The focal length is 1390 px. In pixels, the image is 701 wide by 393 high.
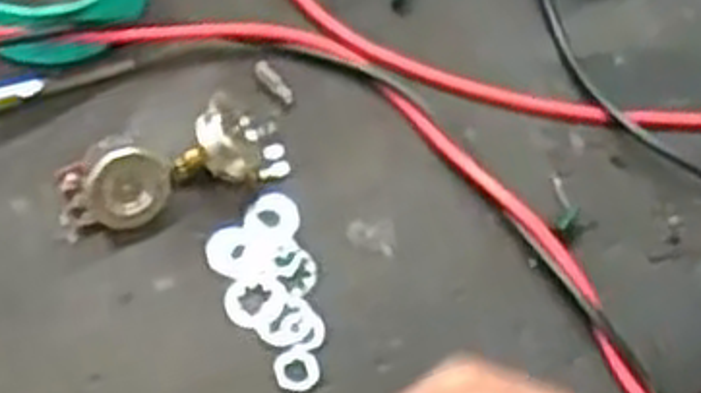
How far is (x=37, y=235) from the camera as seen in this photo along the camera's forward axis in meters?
0.380

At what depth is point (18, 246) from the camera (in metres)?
0.377

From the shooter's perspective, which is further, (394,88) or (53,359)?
(394,88)

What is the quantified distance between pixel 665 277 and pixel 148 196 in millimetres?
145

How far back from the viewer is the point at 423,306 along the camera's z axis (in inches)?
14.89

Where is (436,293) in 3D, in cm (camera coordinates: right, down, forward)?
(2.3, 2.6, 38.0)

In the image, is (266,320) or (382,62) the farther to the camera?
(382,62)

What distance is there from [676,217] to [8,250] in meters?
0.187

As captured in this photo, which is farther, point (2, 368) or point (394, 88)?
point (394, 88)

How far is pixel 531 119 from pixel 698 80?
0.055 metres

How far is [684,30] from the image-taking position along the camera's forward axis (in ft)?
1.419

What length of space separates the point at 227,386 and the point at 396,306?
0.051 m

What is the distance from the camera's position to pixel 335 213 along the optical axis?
1.279 feet

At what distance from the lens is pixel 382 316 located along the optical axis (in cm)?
37.5

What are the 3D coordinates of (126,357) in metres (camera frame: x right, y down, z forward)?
(-0.059, 0.042, 0.362)

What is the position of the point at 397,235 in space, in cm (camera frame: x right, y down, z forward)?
(1.3, 1.1, 38.8)

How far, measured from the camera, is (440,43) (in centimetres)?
42.3

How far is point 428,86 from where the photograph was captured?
414 millimetres

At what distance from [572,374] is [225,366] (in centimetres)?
9.2

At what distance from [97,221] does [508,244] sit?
11.4cm

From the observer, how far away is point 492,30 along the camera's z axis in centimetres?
42.7
